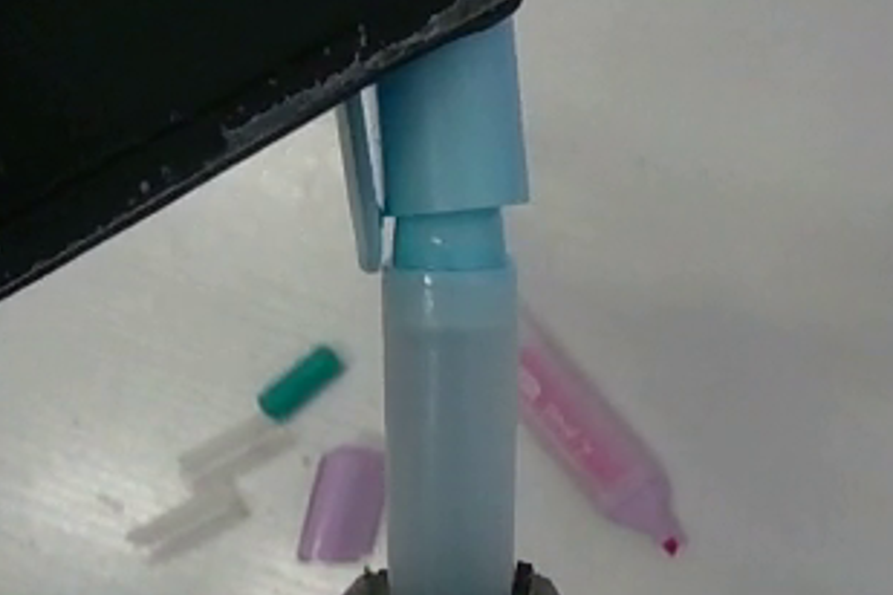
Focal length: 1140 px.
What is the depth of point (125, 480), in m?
0.414
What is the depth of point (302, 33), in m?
0.096
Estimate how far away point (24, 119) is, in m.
0.085
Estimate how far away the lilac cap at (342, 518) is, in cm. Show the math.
Actual size ≈ 4.2 cm
Opposite edges: (333, 561), (360, 445)
Size in the image = sqrt((360 - 333)^2 + (561 - 445)^2) = 119 px
Depth = focal length * actual size / size in the image = 1140 * 4.2 / 119 = 40.2 cm
